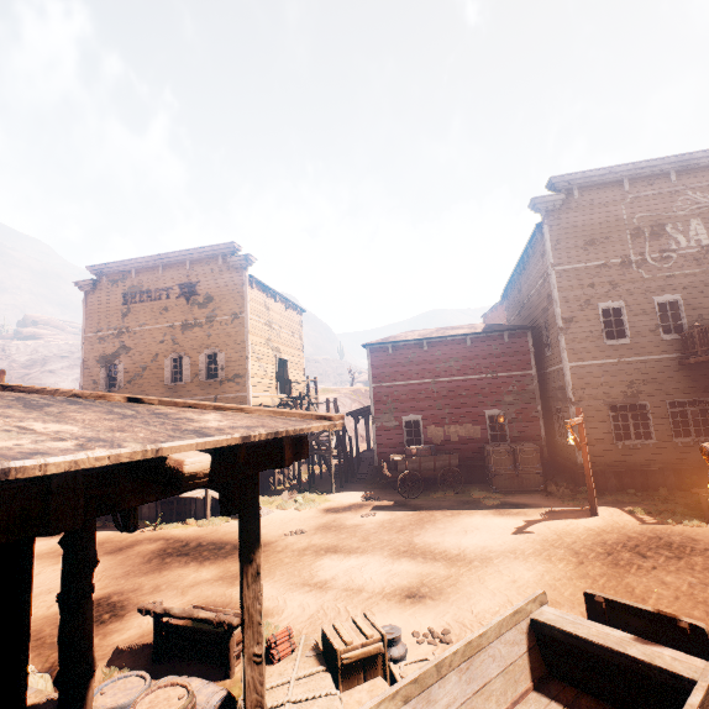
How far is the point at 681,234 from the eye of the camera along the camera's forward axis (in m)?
15.3

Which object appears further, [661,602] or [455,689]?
[661,602]

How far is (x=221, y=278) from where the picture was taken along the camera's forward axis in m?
20.8

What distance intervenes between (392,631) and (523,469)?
12.6 m

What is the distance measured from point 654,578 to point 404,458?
9.66 m

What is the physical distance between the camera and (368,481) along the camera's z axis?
21.1 meters

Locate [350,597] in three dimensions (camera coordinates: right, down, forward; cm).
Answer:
(-8, 506, 834)

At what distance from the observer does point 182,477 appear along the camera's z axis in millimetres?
1879

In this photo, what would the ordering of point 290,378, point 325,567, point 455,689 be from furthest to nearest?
point 290,378, point 325,567, point 455,689

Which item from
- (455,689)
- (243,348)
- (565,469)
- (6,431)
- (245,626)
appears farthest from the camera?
(243,348)

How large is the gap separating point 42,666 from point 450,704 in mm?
7266

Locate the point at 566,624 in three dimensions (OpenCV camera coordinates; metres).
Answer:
(2.16, 2.75, 4.03)

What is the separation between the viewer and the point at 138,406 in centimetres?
288

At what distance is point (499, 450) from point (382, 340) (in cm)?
784

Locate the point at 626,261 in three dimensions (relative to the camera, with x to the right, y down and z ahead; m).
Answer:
(10.95, -3.75, 15.61)

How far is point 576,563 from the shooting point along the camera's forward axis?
907 centimetres

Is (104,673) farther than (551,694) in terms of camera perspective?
Yes

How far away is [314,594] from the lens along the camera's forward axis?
28.2 ft

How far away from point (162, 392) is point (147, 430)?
817 inches

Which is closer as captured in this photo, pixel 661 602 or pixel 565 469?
pixel 661 602

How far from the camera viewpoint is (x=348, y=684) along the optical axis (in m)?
4.73

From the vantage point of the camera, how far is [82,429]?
1954mm

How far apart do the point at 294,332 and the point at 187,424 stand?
24.2 m
